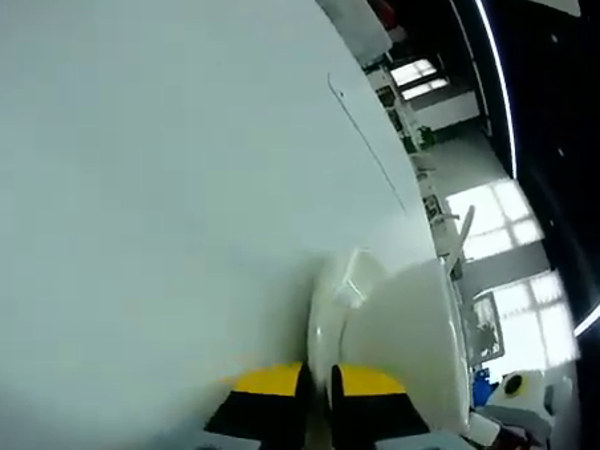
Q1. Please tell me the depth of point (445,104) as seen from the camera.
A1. I'd say 482.1cm.

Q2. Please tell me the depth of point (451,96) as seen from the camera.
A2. I'd say 469.9cm.

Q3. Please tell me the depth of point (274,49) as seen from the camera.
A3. I'd say 22.0cm.

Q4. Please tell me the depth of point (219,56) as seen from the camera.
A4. I'd say 14.5cm.

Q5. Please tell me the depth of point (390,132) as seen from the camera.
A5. I'd say 78.6cm.

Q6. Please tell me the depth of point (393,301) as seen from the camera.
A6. I'd say 12.3cm.

